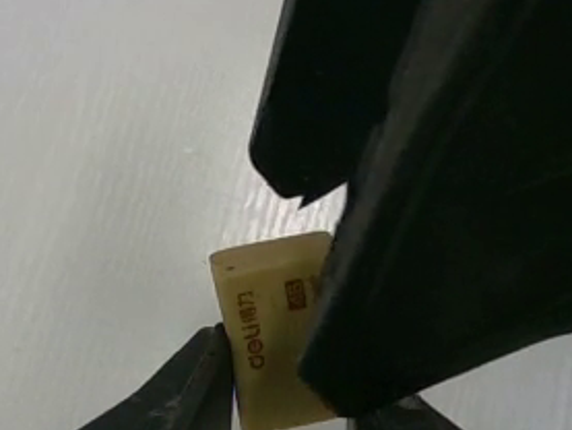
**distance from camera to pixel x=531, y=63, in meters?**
0.065

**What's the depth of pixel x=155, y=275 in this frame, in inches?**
12.5

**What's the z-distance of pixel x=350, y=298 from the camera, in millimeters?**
84

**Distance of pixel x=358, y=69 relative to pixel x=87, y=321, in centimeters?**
22.0

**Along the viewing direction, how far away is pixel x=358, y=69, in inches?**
4.5

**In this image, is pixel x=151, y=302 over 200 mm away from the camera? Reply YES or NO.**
YES

